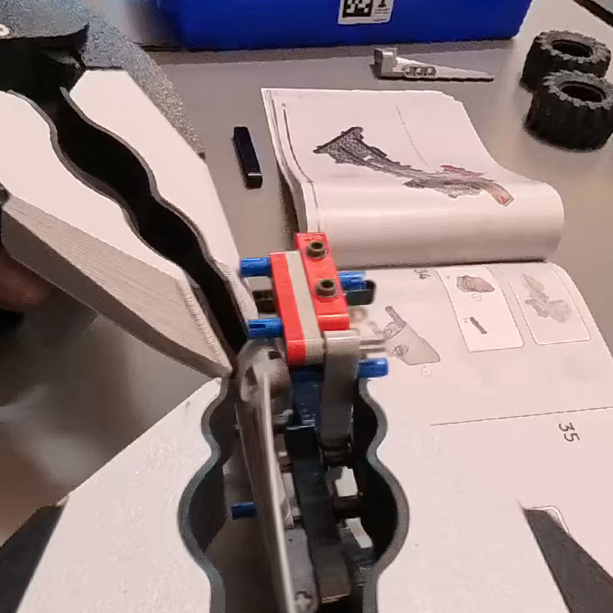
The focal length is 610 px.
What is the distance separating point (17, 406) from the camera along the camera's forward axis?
23.1cm

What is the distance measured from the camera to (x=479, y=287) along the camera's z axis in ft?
1.007

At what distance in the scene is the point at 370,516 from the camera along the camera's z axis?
0.101 meters

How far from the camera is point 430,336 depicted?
279 millimetres

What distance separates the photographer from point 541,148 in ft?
1.386

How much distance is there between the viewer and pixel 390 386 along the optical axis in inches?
10.06

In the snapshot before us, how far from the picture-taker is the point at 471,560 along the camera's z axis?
78 mm

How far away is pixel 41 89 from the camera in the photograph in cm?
20.0
